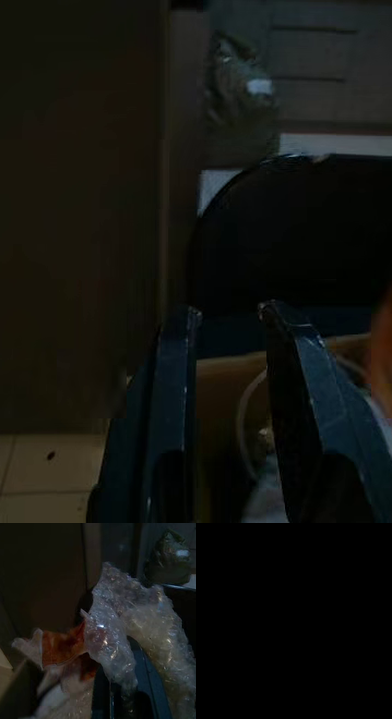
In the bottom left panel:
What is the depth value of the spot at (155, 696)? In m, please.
0.061 m
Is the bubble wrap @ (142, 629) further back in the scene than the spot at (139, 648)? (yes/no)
yes
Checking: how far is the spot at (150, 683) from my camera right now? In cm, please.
6.6 cm
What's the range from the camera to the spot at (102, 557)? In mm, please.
544 mm
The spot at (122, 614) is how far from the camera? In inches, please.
4.7 in
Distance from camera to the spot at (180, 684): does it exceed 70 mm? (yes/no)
yes
